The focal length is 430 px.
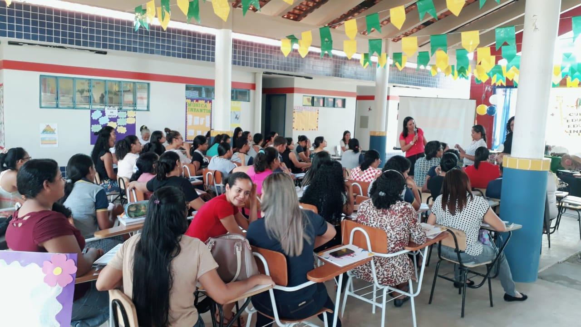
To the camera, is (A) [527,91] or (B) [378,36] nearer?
(A) [527,91]

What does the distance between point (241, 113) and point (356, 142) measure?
194 inches

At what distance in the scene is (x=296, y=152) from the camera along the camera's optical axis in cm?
846

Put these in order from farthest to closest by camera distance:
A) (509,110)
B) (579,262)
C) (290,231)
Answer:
(509,110) > (579,262) > (290,231)

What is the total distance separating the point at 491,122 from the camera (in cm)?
1347

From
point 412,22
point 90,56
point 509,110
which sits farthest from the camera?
point 509,110

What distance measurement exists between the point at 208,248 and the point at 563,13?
1303 cm

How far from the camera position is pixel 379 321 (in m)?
3.25

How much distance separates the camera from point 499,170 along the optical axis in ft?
16.7

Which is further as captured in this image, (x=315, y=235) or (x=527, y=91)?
(x=527, y=91)

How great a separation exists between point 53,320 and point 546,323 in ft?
11.3

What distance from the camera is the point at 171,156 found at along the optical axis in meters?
3.53

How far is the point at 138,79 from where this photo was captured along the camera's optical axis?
891 centimetres

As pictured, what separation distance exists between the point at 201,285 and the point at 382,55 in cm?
804

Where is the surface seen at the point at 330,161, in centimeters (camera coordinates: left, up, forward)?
(-35, 2, 374)

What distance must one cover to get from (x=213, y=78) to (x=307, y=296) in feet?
27.6

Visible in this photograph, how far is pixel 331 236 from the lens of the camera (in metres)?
2.65

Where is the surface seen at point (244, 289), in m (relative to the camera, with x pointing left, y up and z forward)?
(0.23, -0.62, 2.10)

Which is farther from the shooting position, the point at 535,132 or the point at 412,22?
the point at 412,22

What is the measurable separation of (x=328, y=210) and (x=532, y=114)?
210cm

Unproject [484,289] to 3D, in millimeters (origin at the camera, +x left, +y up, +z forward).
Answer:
(-1789, -1168, 3949)

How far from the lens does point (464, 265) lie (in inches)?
136

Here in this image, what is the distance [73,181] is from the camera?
10.2 feet
